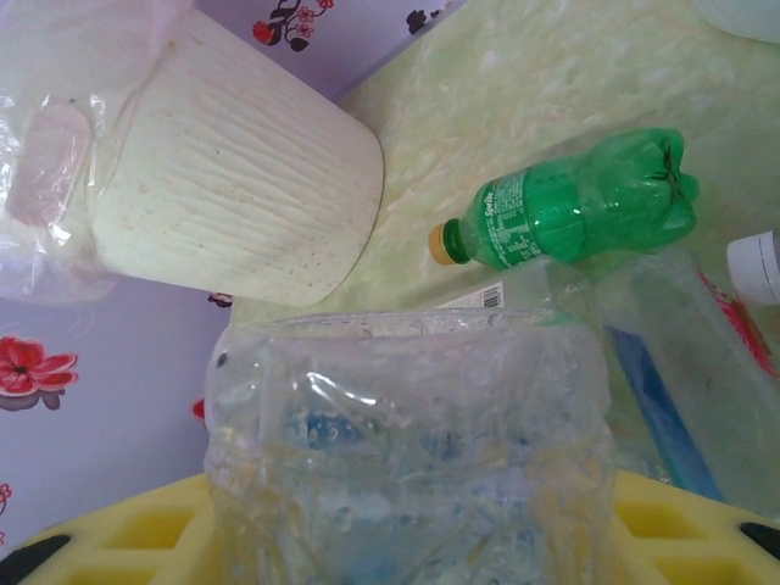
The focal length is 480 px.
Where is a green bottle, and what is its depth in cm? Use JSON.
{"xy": [622, 195], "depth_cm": 22.6}
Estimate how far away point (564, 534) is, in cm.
6.2
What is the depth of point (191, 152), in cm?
34.1
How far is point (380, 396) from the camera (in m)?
0.069
